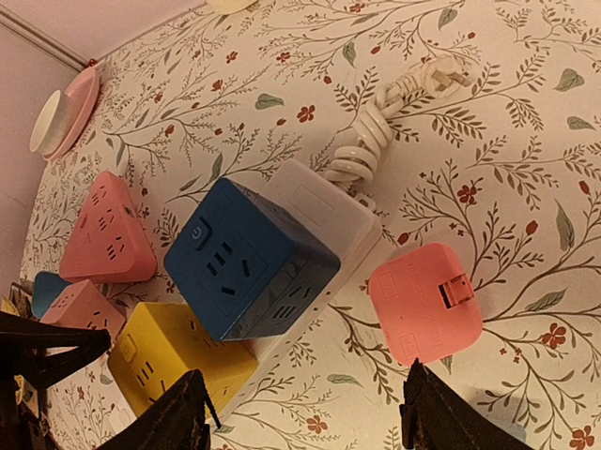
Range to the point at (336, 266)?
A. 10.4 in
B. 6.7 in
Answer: B.
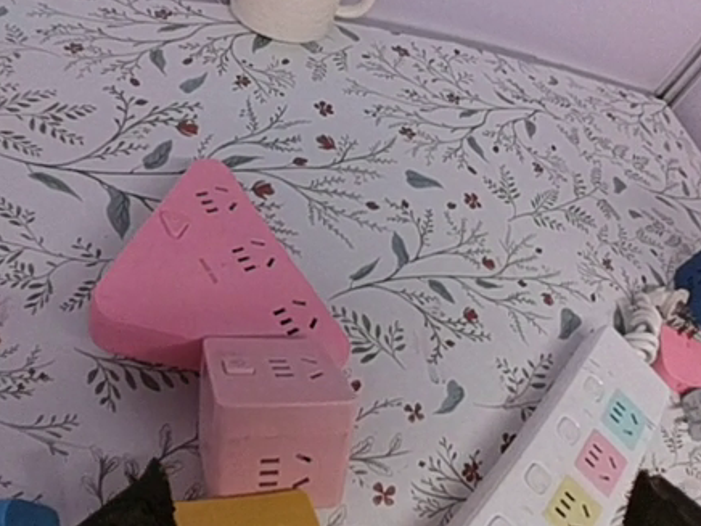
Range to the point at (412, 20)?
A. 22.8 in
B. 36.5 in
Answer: A.
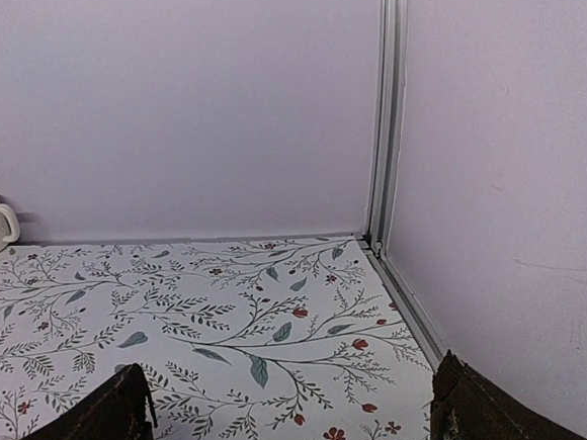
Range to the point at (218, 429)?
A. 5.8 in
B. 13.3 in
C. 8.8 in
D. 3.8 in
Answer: C.
